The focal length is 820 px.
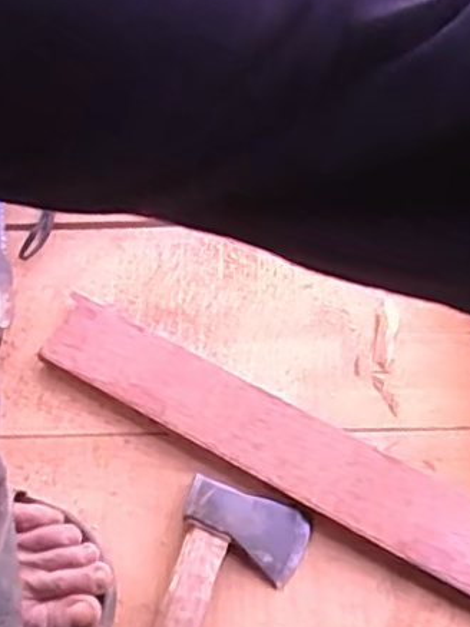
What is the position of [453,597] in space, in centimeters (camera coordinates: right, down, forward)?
(14.7, 19.2, 55.1)

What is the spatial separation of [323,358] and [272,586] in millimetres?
180

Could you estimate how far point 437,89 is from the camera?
0.20 metres

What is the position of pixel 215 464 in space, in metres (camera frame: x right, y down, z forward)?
(-0.014, 0.111, 0.600)

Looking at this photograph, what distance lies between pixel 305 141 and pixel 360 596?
435mm

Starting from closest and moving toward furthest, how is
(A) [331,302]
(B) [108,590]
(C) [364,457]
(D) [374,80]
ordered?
(D) [374,80] < (B) [108,590] < (C) [364,457] < (A) [331,302]

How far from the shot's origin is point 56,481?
60.8 cm

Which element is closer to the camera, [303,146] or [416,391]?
[303,146]

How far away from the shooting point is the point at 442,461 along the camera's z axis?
1.970 ft

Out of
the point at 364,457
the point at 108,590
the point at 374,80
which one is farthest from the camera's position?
the point at 364,457

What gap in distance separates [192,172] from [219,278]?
48.6cm

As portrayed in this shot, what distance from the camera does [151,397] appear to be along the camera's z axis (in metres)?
0.62

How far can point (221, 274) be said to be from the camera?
69.0 centimetres

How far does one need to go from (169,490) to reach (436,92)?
45.3 cm

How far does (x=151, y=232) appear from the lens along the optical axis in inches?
28.21

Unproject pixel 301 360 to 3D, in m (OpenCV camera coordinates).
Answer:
(0.053, 0.037, 0.648)

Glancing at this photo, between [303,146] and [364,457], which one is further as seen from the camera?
[364,457]

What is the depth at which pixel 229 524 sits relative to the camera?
56.9 centimetres

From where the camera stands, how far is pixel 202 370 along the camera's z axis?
634 millimetres

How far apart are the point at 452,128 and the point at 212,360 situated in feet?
1.53

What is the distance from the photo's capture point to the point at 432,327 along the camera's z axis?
2.162 ft

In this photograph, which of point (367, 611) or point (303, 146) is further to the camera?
point (367, 611)

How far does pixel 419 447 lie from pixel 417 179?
43.2 centimetres
